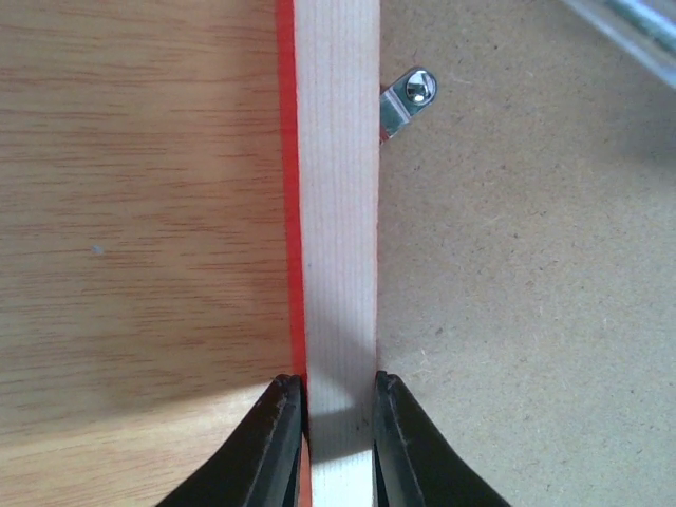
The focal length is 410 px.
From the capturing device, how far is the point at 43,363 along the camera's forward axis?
0.09 metres

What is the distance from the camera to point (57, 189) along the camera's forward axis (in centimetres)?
8.2

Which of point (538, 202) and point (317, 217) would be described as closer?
point (317, 217)

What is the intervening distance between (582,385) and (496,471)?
38 mm

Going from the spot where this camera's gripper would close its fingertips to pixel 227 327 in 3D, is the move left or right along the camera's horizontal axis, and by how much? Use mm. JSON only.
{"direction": "left", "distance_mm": 26}

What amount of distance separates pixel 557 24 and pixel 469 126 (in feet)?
0.10

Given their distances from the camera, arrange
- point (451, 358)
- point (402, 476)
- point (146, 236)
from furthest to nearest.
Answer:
point (451, 358) → point (146, 236) → point (402, 476)

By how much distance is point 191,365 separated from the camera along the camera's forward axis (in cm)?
9.9

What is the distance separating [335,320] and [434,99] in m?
0.06

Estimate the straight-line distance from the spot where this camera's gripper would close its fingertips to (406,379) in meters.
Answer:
0.02

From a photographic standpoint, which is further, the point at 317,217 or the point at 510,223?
the point at 510,223

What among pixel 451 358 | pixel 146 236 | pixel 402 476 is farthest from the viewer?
pixel 451 358

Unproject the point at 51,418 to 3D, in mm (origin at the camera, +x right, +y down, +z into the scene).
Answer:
(-64, 38, 93)

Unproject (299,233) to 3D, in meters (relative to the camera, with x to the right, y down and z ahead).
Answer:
(-0.007, -0.003, 0.084)

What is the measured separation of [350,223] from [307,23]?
0.04m

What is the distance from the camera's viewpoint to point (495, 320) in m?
0.11

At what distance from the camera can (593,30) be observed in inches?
3.89

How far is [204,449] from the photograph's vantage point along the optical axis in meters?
0.10

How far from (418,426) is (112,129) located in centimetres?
8.0

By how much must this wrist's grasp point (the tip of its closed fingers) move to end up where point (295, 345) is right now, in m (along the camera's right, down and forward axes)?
(-0.010, -0.011, 0.004)

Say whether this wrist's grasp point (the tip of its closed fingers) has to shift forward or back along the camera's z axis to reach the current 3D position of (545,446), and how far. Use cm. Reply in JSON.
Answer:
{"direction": "forward", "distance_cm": 3.5}

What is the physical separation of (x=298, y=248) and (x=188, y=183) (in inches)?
1.09

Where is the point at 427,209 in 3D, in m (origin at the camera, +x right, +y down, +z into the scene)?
(0.022, -0.010, 0.100)

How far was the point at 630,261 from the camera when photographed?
0.387ft

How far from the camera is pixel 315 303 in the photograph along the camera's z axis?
8.5 centimetres

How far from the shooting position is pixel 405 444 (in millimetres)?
63

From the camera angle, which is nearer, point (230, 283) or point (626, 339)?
point (230, 283)
